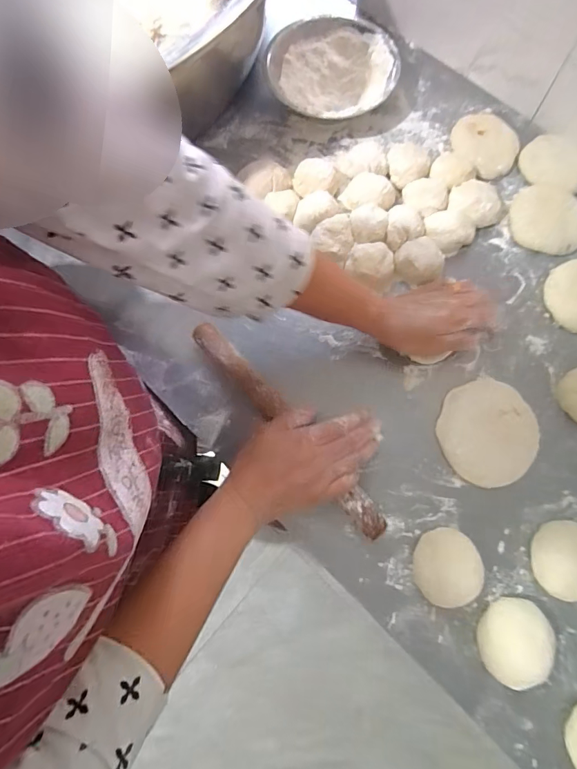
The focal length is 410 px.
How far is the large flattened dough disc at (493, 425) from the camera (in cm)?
44.4
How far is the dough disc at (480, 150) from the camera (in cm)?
54.5
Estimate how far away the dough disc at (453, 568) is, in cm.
40.2
